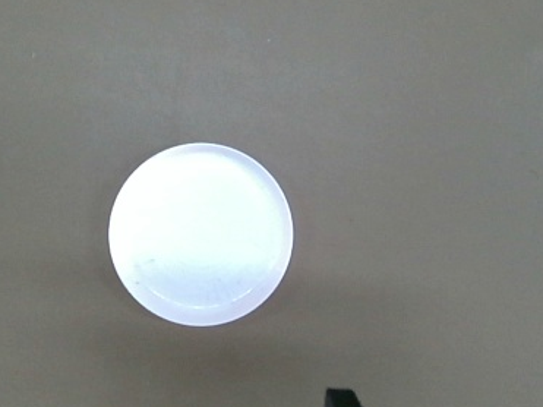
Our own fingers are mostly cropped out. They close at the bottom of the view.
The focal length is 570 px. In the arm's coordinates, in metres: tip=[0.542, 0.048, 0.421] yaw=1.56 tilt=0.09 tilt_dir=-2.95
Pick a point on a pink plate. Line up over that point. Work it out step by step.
Pink plate: pixel (201, 236)
Going straight down, the gripper lands at: (194, 241)
Error right in the picture ≈ 0.007 m
Error up in the picture ≈ 0.005 m
Picture right, in the arm's axes = (cos(yaw), sin(yaw)) = (cos(1.56), sin(1.56)) = (0.011, 1.000)
Picture up, in the arm's axes = (-sin(yaw), cos(yaw)) = (-1.000, 0.011)
Move = error right × picture right + error up × picture up = 0.007 × (0.011, 1.000) + 0.005 × (-1.000, 0.011) = (-0.005, 0.007) m
Target = tip + move = (0.542, 0.048) + (-0.005, 0.007) = (0.537, 0.055) m
Length of the move = √((-0.005)² + 0.007²) = 0.009 m
Lined up before the move (within 0.02 m)? 0.009 < 0.02, so yes
